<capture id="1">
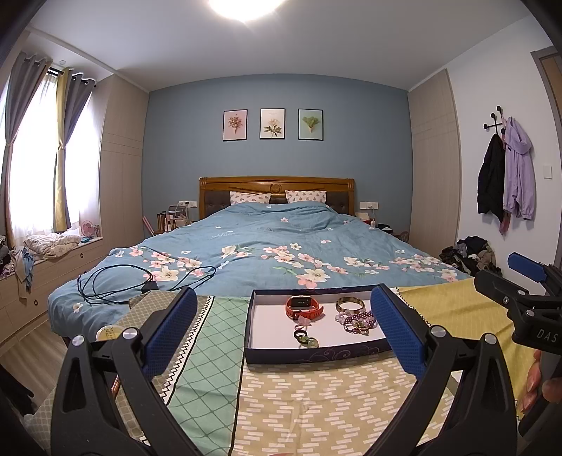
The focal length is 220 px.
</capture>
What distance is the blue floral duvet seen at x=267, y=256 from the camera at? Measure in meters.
0.840 metres
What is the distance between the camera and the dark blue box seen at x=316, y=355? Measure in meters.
0.261 metres
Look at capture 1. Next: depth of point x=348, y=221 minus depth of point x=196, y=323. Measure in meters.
1.580 metres
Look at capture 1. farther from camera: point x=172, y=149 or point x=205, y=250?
point x=172, y=149
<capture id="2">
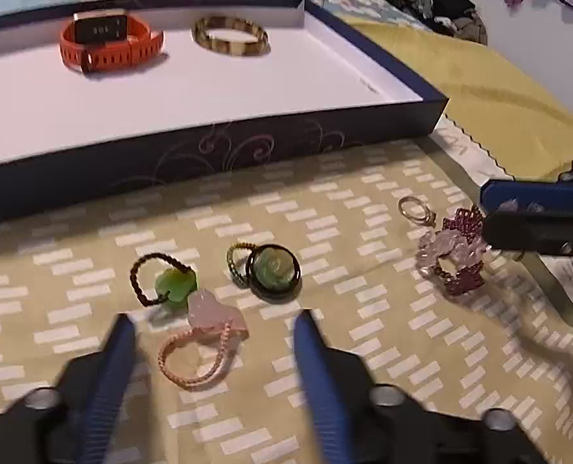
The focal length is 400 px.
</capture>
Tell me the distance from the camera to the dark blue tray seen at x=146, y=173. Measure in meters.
0.162 metres
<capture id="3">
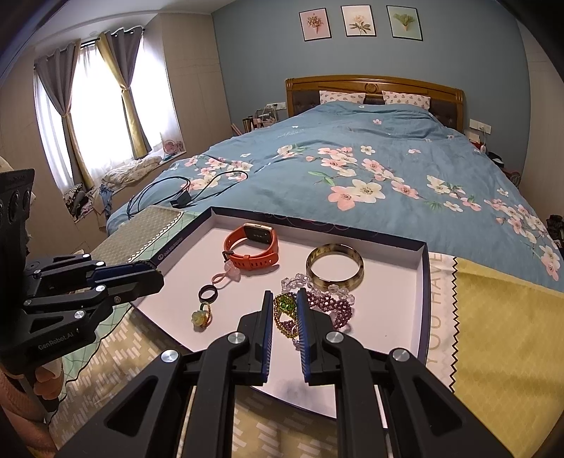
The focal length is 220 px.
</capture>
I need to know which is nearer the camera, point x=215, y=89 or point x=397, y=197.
point x=397, y=197
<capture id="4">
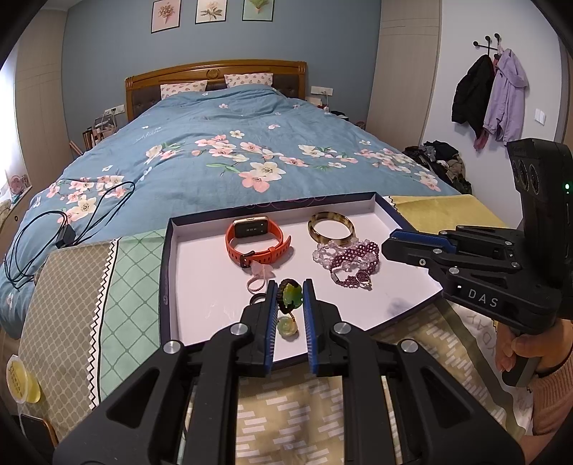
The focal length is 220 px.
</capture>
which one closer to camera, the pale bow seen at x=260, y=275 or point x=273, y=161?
the pale bow seen at x=260, y=275
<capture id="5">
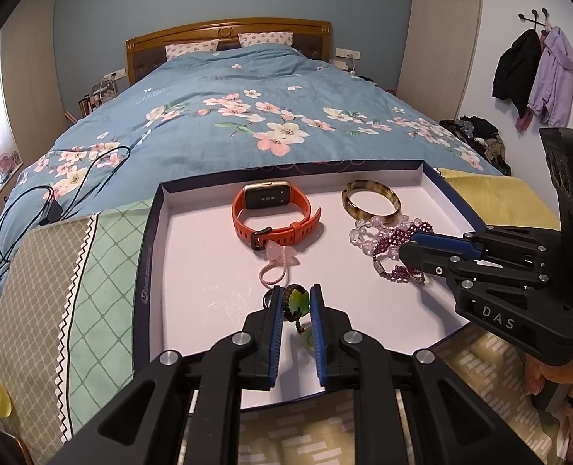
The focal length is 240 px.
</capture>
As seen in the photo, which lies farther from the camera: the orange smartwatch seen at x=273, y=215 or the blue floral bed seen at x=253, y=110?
the blue floral bed
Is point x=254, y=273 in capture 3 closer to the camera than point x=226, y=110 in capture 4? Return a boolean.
true
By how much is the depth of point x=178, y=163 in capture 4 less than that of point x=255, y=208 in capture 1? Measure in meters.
1.596 metres
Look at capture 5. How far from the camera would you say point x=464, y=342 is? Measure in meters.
0.129 metres
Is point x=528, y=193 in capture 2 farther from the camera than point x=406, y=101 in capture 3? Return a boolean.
false
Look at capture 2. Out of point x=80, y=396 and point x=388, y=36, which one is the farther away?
point x=388, y=36
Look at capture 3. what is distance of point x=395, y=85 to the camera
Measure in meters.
1.348 metres
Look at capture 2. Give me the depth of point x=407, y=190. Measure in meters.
0.222 metres
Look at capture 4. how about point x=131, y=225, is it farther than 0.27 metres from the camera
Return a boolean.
true
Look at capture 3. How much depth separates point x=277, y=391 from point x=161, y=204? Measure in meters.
0.547 metres
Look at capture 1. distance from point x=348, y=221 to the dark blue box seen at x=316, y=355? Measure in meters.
1.766 metres
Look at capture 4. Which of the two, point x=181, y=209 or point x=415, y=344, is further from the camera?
point x=181, y=209
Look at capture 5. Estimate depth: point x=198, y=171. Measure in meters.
0.373 metres
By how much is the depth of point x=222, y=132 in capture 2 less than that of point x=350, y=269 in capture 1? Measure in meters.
0.689 metres
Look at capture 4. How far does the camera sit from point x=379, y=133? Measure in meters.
2.194 metres
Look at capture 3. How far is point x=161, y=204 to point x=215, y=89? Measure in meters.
2.384 metres
